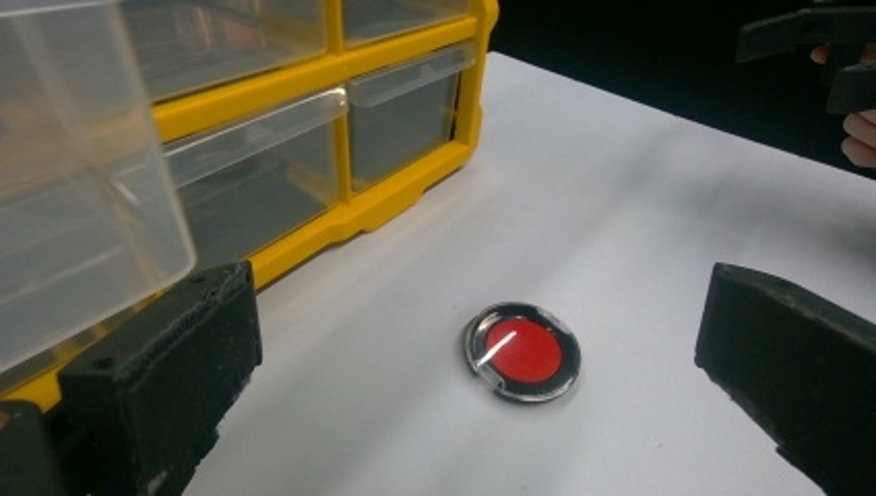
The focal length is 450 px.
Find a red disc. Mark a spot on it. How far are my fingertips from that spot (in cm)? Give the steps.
Where the fingertips would meet: at (476, 278), depth ≈ 11.4 cm
Red disc: at (523, 352), depth ≈ 24.0 cm
Ahead = object depth - fingertip depth = 24.0 - 11.4 = 12.6 cm
Right of the fingertips ≈ 3.6 cm
Down from the fingertips ≈ 4.8 cm
Distance = √(ahead² + right² + down²) = √(12.6² + 3.6² + 4.8²) = 14.0 cm
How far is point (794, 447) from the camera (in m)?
0.071
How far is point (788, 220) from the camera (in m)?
0.370
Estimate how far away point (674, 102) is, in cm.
55.9
